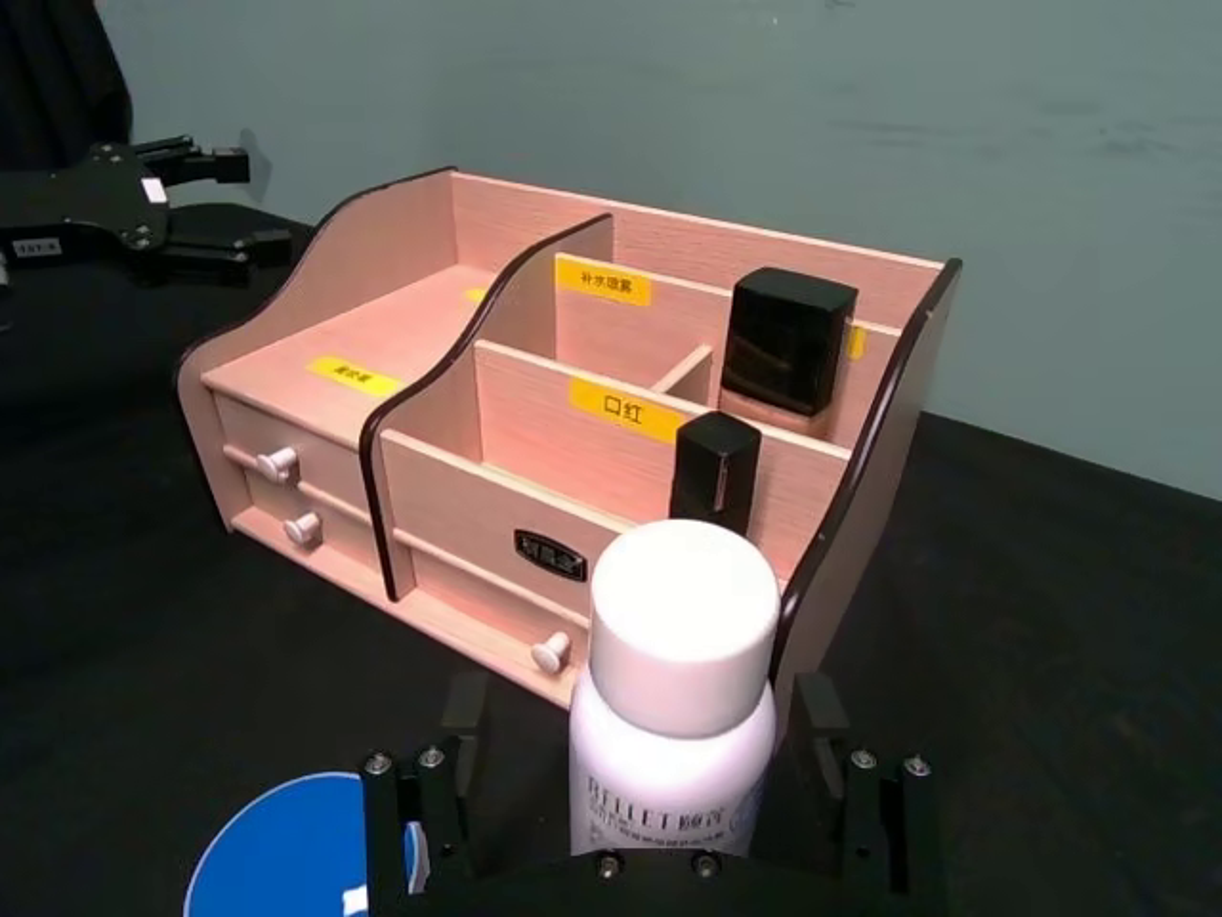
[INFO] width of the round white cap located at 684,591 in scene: 3.2 centimetres.
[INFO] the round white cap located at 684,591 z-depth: 13.7 centimetres.
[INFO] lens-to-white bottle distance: 13.5 centimetres.
